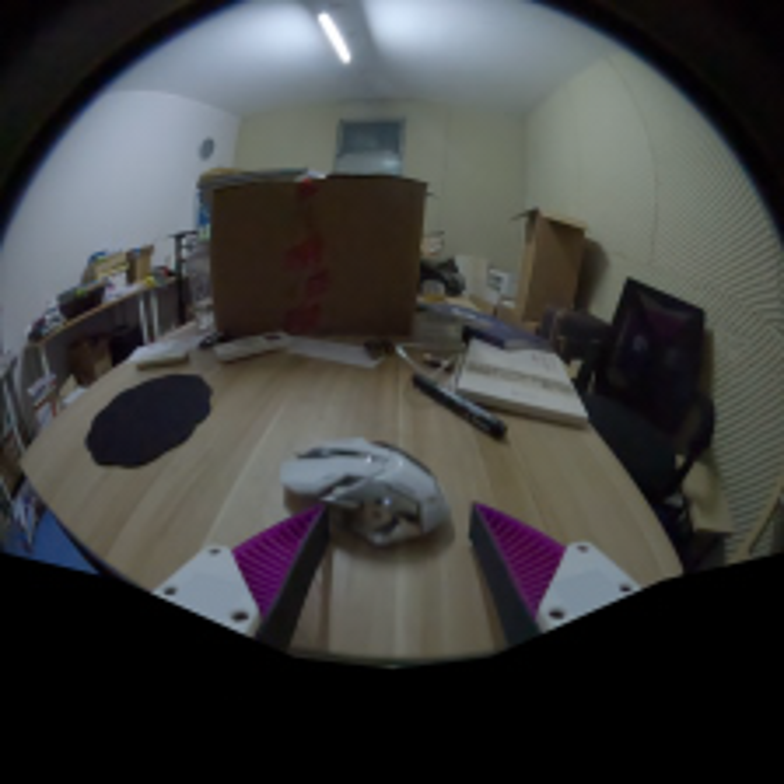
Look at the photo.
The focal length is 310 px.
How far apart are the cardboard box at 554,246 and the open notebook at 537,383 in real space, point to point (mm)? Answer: My estimate is 1827 millimetres.
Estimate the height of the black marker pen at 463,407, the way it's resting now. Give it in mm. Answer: It stands 16 millimetres high.
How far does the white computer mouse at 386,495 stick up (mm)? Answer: Its top is 41 millimetres up.
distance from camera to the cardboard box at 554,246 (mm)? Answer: 1673 millimetres, roughly.
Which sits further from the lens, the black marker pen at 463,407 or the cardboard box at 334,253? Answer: The farther one is the cardboard box.
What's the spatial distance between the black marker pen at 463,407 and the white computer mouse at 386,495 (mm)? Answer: 178 millimetres or so.
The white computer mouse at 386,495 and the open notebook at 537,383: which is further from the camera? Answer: The open notebook lies farther out.
